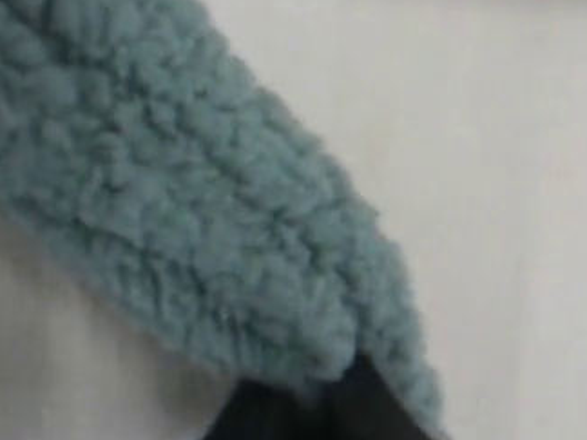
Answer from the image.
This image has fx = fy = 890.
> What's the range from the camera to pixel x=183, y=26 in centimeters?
I'd estimate 11.5 centimetres.
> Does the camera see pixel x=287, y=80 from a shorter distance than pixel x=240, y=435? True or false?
False.
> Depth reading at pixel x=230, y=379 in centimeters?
That's 13.5 centimetres.
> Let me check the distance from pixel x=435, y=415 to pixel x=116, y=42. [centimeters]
Looks like 7.2 centimetres.
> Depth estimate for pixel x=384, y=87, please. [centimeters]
13.5 centimetres.
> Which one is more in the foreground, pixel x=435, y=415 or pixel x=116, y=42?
The closer one is pixel x=116, y=42.
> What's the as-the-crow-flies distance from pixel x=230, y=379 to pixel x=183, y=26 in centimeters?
roughly 5.3 centimetres
